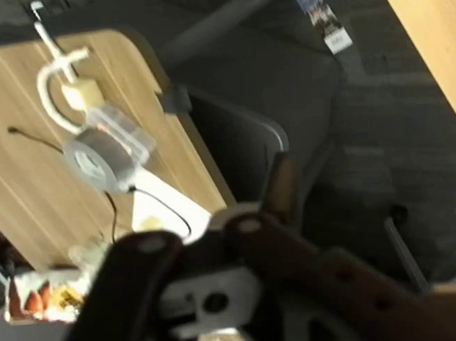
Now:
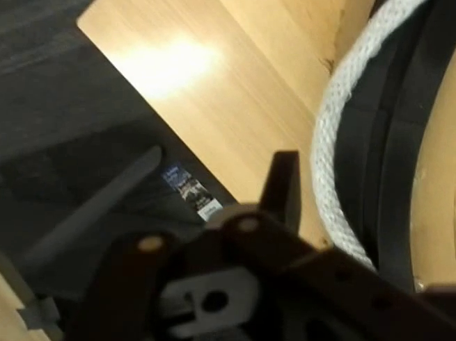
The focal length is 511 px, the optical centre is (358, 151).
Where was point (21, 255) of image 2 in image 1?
[161, 48]
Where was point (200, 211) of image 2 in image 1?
[328, 40]
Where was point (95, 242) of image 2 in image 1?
[227, 53]
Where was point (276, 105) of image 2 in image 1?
out of view
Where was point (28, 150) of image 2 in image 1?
out of view
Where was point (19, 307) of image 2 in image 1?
[158, 91]
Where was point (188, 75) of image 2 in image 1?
out of view
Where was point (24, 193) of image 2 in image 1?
out of view
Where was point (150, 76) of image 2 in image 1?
out of view
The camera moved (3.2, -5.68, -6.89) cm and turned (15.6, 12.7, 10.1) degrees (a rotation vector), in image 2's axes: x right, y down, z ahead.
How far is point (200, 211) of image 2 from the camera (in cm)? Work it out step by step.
Match in image 1: (328, 40)
Lens distortion: small
Corrected for the turn = (328, 40) rotated by (-15.6, -12.7, -10.1) degrees = (205, 196)
Shift in y = 196 - 211 = -15 px
Pixels from centre = 196 - 151 = 45 px
Depth = (focal length * move down - pixels from centre * move ahead) / shift = (511 * (-5.68) - 45 * (-6.89)) / (-15) = (-2902.48 - (-310.05)) / (-15) = -2592.43 / (-15) = 172.8 cm
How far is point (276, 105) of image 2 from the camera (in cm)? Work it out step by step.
Match in image 1: out of view, so can't triangulate
Estimated depth ≈ 47.5 cm
